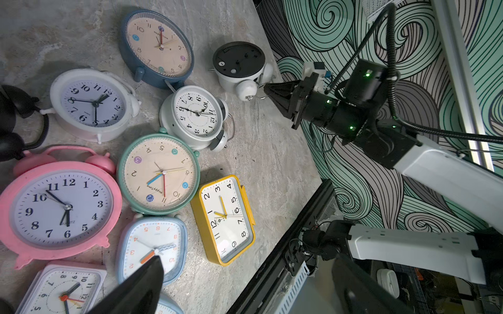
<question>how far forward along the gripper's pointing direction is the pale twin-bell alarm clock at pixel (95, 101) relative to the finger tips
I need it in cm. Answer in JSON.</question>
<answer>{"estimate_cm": 19.6}</answer>
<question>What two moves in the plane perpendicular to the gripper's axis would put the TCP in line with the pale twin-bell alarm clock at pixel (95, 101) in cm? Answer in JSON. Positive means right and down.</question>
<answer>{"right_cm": -21.7, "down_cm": -4.5}</answer>
